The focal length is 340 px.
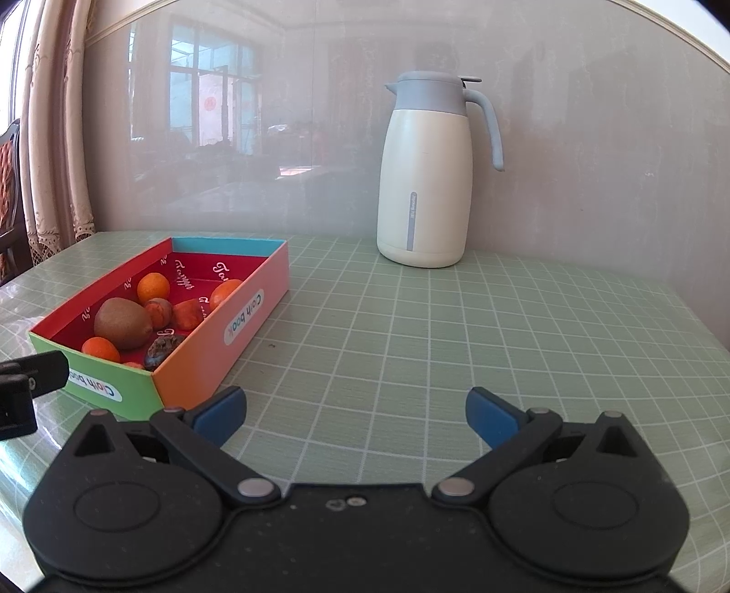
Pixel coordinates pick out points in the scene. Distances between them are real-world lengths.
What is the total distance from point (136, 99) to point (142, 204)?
25.2 centimetres

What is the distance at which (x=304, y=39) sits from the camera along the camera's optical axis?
44.0 cm

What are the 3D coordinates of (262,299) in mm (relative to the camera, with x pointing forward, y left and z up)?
(310, 87, 10)

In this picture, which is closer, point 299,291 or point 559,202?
point 299,291

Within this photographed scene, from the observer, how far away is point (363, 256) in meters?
0.486

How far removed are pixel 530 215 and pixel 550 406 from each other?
38.6cm

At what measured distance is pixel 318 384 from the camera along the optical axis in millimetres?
253

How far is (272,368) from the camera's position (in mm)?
267

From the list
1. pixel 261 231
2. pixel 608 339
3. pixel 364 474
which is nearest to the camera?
pixel 364 474

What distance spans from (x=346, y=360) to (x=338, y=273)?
17.8 cm

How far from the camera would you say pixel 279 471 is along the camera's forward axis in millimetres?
181

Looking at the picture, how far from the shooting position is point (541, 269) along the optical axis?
46.1 centimetres

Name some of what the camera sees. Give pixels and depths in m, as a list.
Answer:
- colourful cardboard box [249, 315]: 0.285 m
- cream thermos jug [427, 174]: 0.396 m
- brown kiwi [122, 323]: 0.245 m

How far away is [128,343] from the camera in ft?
0.814

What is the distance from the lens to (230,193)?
596 millimetres

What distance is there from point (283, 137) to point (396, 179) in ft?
0.823

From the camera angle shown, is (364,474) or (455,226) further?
(455,226)

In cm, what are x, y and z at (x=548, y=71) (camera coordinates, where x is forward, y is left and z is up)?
(38.1, -30.9, 38.3)
